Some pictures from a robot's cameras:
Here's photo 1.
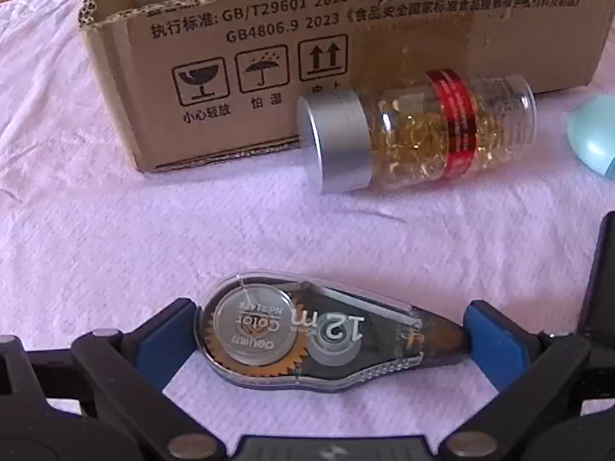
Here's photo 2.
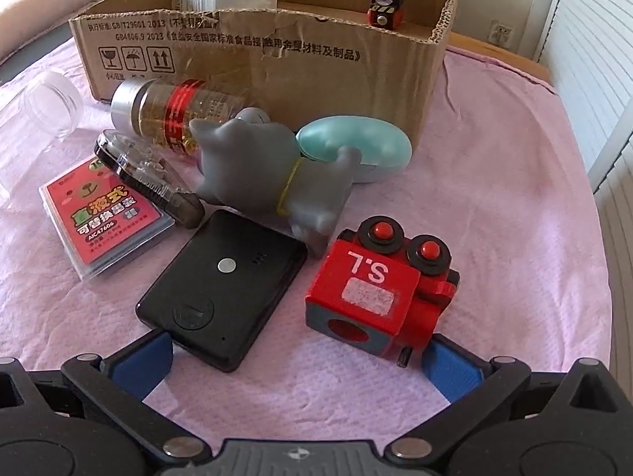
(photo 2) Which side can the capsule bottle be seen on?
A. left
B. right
A
